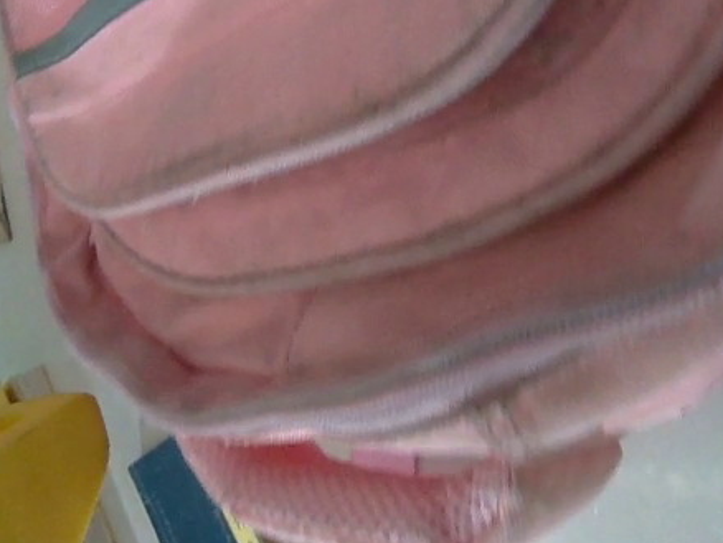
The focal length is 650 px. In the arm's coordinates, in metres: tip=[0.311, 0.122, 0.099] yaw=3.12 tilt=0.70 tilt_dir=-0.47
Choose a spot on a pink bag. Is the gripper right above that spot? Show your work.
Pink bag: at (459, 129)
Spot straight below the gripper: (499, 378)
Offset right in the picture ≈ -0.020 m
Offset up in the picture ≈ 0.040 m
Picture right, in the arm's axes = (cos(yaw), sin(yaw)) = (cos(3.12), sin(3.12)) = (-1.000, 0.022)
Picture up, in the arm's axes = (-sin(yaw), cos(yaw)) = (-0.022, -1.000)
Move = offset right · picture right + offset up · picture up = -0.020 · (-1.000, 0.022) + 0.040 · (-0.022, -1.000) = (0.019, -0.040) m
Goal = tip + move = (0.311, 0.122) + (0.019, -0.040) = (0.330, 0.082) m
Length of the move = √(0.019² + (-0.040)²) = 0.044 m
Lined up (within 0.02 m)? 0.044 ≥ 0.02, so no
